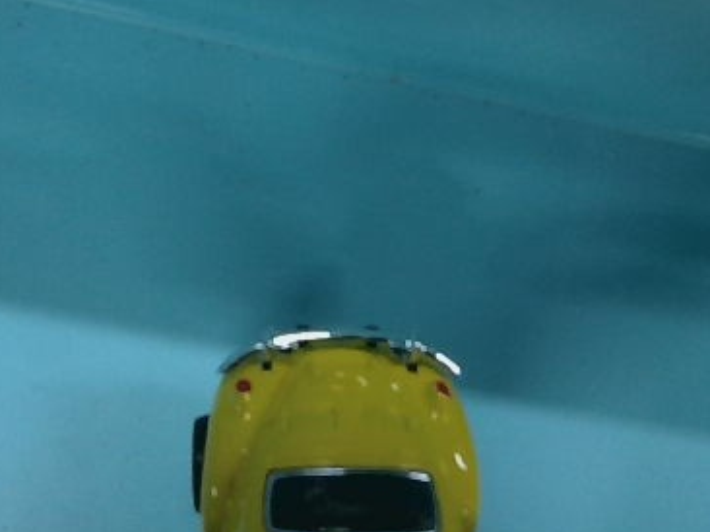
(1) depth of point x=121, y=47
Solution: I'd estimate 0.172 meters.
(2) depth of point x=359, y=441
Solution: I'd estimate 0.143 meters.
(3) depth of point x=247, y=418
Solution: I'd estimate 0.150 meters.
(4) depth of point x=167, y=437
Solution: I'd estimate 0.184 meters.
(5) depth of point x=639, y=66
Solution: I'd estimate 0.153 meters.
(6) depth of point x=637, y=334
Solution: I'd estimate 0.195 meters.
(7) Camera-to-point x=584, y=146 range?
Solution: 0.187 meters, roughly.
